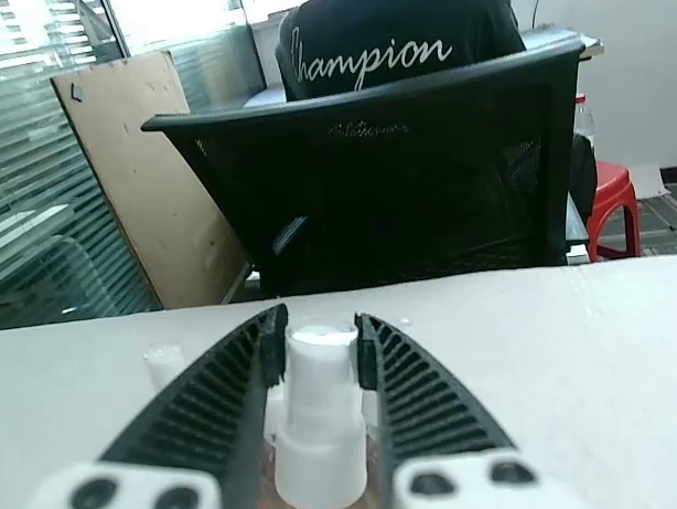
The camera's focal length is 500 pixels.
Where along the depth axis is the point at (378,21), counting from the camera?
68.8 cm.

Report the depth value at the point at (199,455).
8.7 cm.

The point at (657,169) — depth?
187.6 cm.

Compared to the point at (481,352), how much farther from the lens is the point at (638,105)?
139.1 cm.

